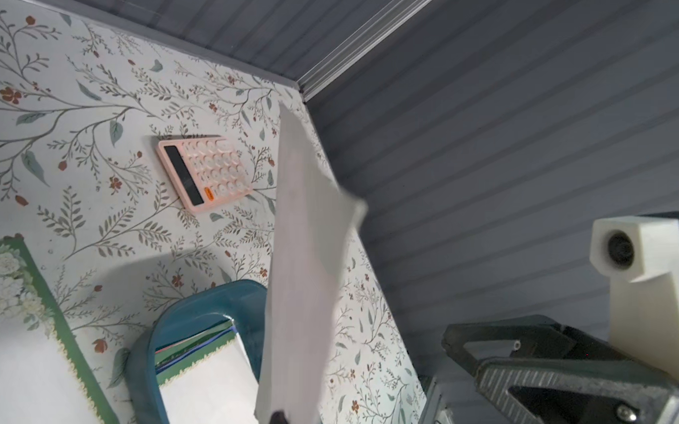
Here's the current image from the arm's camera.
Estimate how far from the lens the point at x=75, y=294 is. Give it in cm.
24.6
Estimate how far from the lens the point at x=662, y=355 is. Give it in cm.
20.1
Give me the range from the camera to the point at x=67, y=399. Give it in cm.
21.3
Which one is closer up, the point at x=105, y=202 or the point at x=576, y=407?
point at x=576, y=407
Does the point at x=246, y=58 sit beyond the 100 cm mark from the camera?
Nope
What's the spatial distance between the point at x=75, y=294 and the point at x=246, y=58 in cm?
54.3
